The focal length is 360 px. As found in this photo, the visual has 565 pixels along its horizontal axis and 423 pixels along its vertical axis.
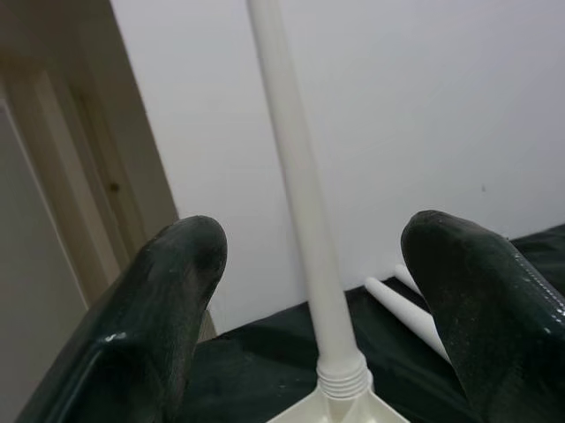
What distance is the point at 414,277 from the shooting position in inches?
3.86

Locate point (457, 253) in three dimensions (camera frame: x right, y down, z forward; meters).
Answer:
(0.036, 0.010, 0.075)

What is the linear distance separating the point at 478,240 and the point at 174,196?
1.586 ft

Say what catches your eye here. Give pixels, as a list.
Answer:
- mounted leg (297, 185)

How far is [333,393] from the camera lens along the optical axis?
30.7cm

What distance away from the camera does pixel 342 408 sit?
0.308 meters

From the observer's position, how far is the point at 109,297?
0.198ft

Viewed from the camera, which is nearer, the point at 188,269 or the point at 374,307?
the point at 188,269

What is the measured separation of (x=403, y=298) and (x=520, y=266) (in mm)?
483

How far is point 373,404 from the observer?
31.4cm

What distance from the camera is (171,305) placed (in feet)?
0.215

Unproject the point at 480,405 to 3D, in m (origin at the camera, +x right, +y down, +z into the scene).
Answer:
(0.038, 0.039, 0.069)

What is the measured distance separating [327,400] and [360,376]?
35 millimetres

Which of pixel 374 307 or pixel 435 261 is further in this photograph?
pixel 374 307

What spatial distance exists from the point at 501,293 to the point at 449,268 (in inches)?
0.64

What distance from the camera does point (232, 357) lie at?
0.494 metres

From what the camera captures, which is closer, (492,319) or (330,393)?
(492,319)

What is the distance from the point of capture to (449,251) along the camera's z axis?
0.078 m
